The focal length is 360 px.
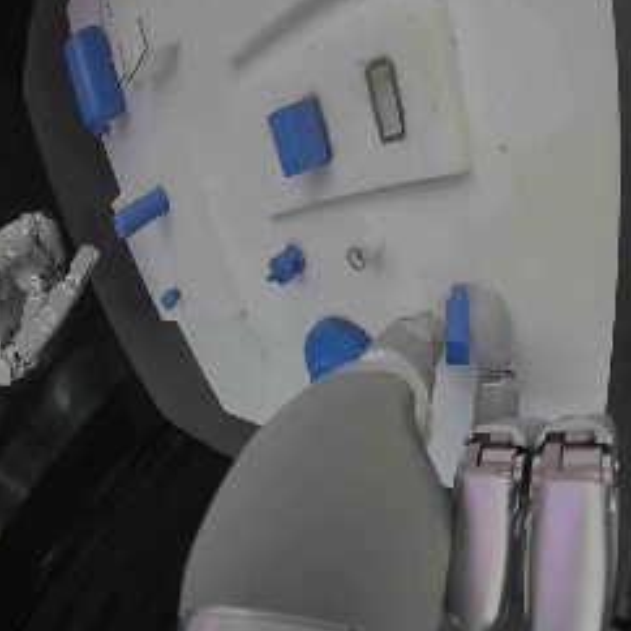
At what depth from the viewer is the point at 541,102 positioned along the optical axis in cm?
8.9

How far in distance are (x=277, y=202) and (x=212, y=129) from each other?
0.063m

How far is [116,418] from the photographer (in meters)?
1.266

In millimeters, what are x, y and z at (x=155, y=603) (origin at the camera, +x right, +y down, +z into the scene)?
(-640, 771, 1079)

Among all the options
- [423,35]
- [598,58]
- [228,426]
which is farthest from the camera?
[228,426]

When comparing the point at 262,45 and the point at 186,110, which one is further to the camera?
the point at 186,110

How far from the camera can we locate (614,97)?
0.072 meters

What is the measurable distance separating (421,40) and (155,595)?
4.776 ft

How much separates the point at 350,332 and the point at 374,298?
0.022 m

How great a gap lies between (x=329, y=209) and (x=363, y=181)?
3.2 cm

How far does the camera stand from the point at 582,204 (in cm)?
9.1

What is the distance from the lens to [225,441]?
0.493m

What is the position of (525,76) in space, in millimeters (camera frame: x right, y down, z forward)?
(59, -63, 89)

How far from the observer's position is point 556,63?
0.265 ft

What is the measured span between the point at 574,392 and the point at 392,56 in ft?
0.421

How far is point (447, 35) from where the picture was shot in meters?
0.097

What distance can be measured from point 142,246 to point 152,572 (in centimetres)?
121.2

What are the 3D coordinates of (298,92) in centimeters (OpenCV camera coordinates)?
(-1.1, -7.4, 14.2)

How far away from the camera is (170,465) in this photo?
4.218ft

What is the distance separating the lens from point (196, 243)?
0.815 feet

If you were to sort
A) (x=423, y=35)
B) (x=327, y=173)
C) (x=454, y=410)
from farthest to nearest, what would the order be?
(x=454, y=410), (x=327, y=173), (x=423, y=35)

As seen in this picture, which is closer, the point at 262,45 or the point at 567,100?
the point at 567,100
